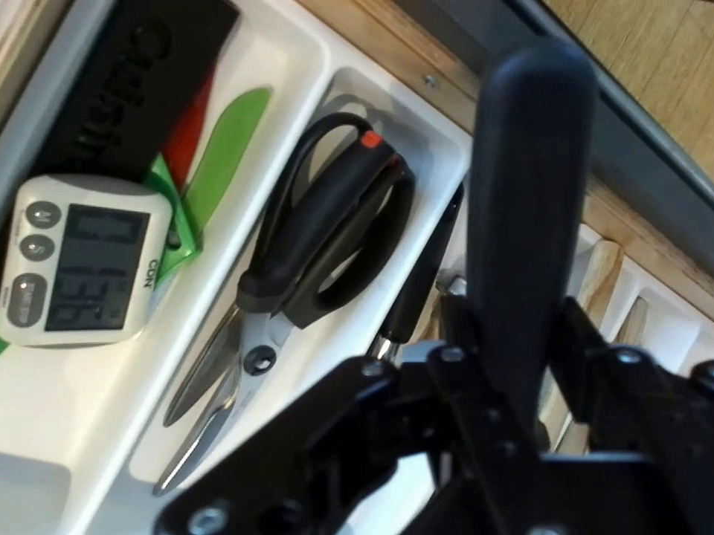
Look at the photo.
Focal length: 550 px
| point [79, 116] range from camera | 24.6 centimetres |
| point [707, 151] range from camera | 132.8 centimetres |
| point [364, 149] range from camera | 27.0 centimetres |
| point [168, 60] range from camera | 25.6 centimetres |
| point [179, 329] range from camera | 27.2 centimetres |
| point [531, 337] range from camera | 15.4 centimetres |
